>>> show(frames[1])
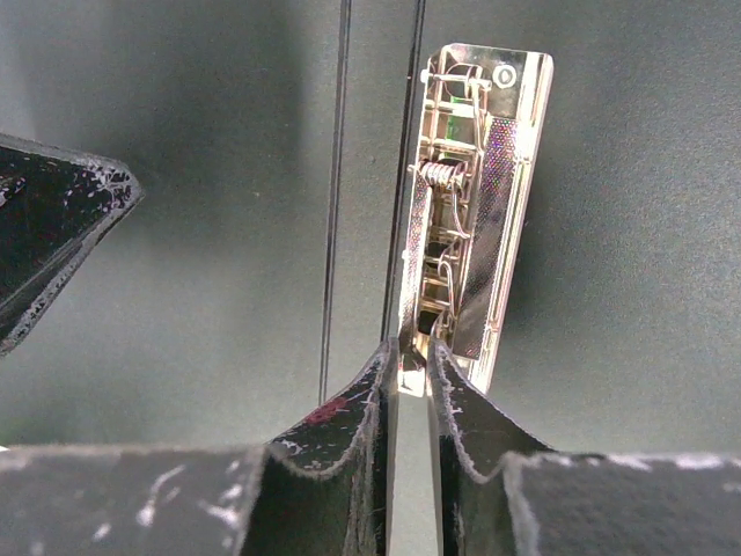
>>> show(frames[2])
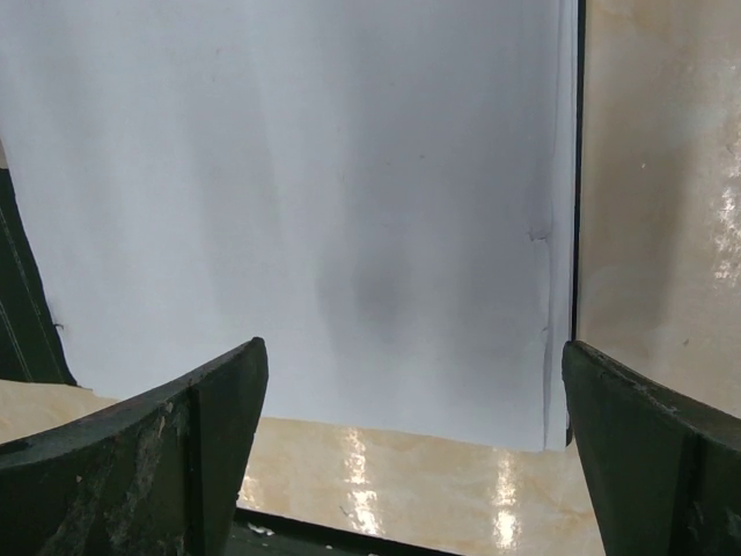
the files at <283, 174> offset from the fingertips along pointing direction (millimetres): 53
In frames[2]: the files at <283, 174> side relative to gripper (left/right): left
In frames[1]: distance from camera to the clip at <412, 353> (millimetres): 151
